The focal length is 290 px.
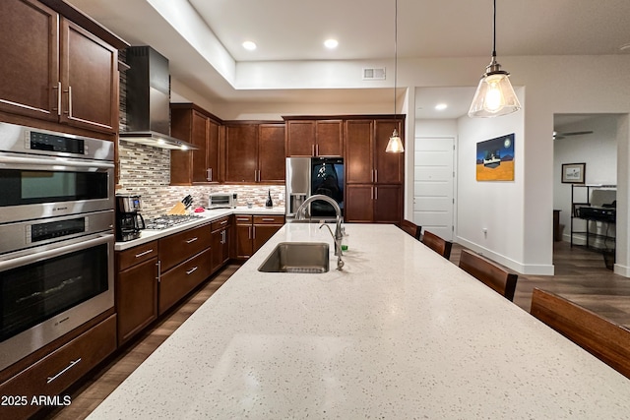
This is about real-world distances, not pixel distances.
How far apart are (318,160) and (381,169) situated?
977mm

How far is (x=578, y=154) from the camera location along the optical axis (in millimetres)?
6457

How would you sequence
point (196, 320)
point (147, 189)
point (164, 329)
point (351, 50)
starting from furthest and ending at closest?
point (351, 50) → point (147, 189) → point (164, 329) → point (196, 320)

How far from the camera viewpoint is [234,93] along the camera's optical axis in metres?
4.53

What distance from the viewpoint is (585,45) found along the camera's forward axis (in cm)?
378

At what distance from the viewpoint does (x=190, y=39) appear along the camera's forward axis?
291 cm

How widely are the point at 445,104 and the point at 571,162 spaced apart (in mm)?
3912

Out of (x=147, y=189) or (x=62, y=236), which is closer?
(x=62, y=236)

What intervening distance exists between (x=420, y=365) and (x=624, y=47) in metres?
5.49

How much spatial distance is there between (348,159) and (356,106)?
1142 millimetres

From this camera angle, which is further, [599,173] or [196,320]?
[599,173]

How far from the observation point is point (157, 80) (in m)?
3.02

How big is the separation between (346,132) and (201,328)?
4.03 m

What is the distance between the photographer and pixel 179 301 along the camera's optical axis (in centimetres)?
310

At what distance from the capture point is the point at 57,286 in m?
1.64

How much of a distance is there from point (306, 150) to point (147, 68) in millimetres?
2286

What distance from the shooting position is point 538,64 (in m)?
4.10

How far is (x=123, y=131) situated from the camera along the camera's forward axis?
9.30 feet

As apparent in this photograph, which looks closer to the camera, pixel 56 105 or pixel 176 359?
pixel 176 359

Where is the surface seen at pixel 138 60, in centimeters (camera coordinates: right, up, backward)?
(-176, 149, -290)

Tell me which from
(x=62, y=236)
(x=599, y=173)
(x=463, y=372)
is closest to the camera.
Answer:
(x=463, y=372)

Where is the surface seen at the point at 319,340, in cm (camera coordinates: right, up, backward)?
(1, -33, -74)

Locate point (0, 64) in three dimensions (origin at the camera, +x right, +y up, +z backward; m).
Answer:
(-1.44, 0.67, -1.33)
